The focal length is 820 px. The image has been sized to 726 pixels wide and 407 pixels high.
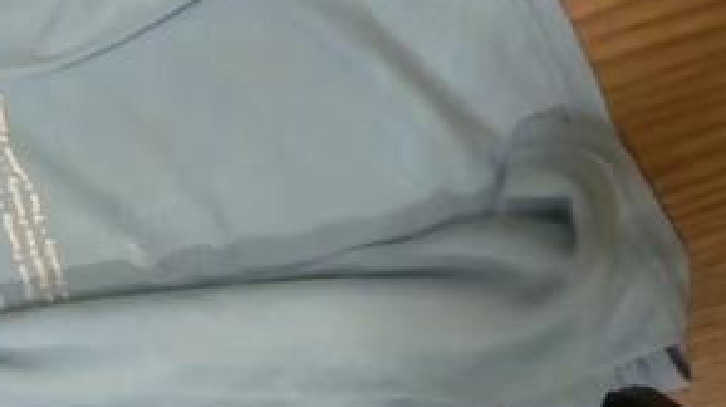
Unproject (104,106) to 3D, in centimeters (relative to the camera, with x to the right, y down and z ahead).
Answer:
(-10.8, -4.0, 33.0)

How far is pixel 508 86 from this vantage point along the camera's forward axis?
0.297 metres

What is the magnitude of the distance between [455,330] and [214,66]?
0.138 metres

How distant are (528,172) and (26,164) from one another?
21.0 cm

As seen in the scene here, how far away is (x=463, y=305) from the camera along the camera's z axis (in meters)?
0.318

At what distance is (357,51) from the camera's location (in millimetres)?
305

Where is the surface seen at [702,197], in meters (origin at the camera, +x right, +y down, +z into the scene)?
(0.116, -0.003, 0.294)

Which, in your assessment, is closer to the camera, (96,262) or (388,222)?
(388,222)

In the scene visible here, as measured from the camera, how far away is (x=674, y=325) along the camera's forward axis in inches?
11.93

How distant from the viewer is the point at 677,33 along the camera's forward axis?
0.282m

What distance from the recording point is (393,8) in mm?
298

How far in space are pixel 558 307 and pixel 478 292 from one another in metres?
0.029

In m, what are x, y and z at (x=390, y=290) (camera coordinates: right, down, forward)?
(0.010, 0.033, 0.323)

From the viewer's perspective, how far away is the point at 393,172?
0.313 metres

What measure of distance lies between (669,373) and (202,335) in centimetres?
17.5

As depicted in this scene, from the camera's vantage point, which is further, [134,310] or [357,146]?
[134,310]

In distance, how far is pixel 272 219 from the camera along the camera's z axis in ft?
1.072

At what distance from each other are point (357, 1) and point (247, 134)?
68 mm

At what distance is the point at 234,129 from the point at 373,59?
0.063m

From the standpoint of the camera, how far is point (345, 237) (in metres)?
0.323

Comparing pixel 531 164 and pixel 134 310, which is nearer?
pixel 531 164
